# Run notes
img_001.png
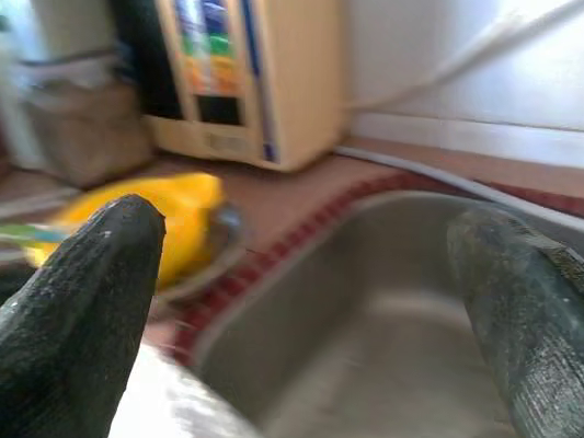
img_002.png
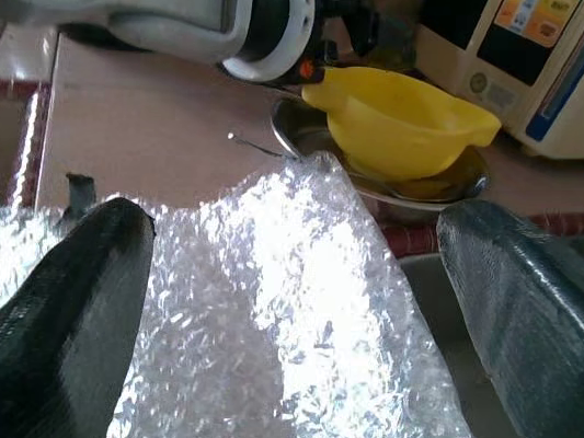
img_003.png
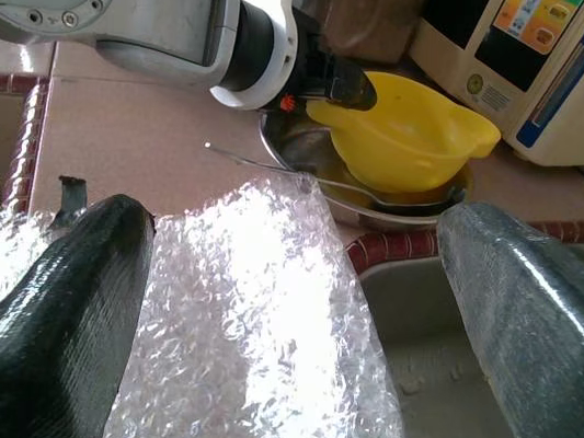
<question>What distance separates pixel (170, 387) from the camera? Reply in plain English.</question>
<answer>Somewhere near 165 millimeters.</answer>
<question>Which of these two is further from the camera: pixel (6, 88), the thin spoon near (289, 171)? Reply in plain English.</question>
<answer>It would be pixel (6, 88).</answer>
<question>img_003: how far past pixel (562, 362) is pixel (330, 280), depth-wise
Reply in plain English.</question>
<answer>Roughly 146 millimeters.</answer>
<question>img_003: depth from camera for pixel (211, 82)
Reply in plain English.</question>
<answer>That's 219 millimeters.</answer>
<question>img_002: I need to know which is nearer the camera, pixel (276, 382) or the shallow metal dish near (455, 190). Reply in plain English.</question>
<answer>Should be pixel (276, 382).</answer>
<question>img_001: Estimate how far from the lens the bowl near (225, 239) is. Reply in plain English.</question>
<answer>That's 345 millimeters.</answer>
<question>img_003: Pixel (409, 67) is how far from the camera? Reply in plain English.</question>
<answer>That's 520 millimeters.</answer>
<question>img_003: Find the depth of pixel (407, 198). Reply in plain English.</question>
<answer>Approximately 313 millimeters.</answer>
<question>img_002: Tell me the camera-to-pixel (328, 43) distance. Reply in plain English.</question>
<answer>About 253 millimeters.</answer>
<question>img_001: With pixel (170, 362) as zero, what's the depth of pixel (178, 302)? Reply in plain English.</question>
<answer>Roughly 73 millimeters farther from the camera.</answer>
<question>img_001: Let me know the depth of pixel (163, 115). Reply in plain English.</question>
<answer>The depth is 518 millimeters.</answer>
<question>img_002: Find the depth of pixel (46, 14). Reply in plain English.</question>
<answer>The depth is 156 millimeters.</answer>
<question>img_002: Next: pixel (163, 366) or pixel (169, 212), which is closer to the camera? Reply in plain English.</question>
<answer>The closer one is pixel (163, 366).</answer>
